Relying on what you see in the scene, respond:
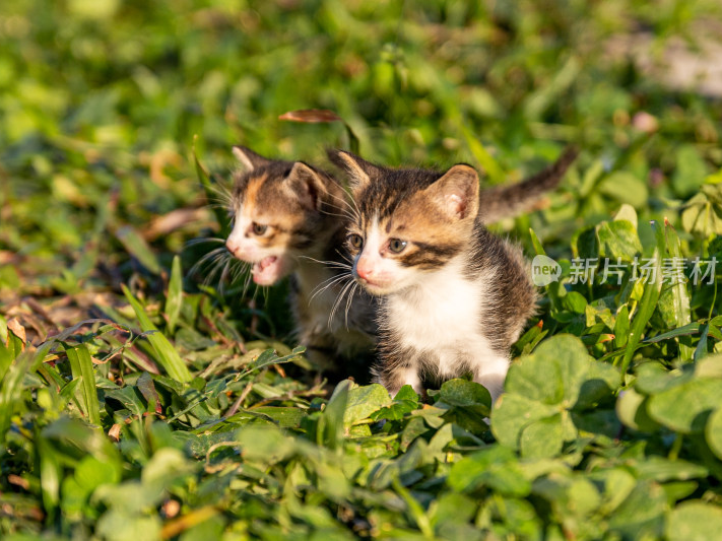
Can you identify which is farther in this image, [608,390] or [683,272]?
[683,272]

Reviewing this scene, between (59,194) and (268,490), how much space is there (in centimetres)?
326

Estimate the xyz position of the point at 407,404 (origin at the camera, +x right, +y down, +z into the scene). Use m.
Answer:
(0.15, 0.44, 2.51)

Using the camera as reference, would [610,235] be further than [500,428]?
Yes

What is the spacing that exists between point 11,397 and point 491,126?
3869mm

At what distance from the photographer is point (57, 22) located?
7361mm

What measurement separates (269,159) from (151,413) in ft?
4.80

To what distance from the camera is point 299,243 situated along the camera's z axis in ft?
10.9

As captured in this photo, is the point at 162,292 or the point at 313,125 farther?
the point at 313,125

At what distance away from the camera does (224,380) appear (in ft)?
9.24

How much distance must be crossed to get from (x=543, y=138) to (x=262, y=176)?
2.50 m

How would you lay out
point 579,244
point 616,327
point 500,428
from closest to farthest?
point 500,428, point 616,327, point 579,244

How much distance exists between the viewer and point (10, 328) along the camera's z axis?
2.70m

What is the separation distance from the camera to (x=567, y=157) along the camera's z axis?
3741 millimetres

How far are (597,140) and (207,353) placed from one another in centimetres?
310

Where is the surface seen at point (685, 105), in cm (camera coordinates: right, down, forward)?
(225, -114, 527)

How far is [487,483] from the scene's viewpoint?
6.40 ft

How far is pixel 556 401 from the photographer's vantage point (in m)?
2.22

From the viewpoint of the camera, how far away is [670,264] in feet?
9.20

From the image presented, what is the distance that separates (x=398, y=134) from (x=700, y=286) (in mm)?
2237

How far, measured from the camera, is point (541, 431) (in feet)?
7.03

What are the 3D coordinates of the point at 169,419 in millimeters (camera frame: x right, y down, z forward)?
(-670, 521, 2635)

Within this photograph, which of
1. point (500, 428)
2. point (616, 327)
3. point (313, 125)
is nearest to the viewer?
point (500, 428)
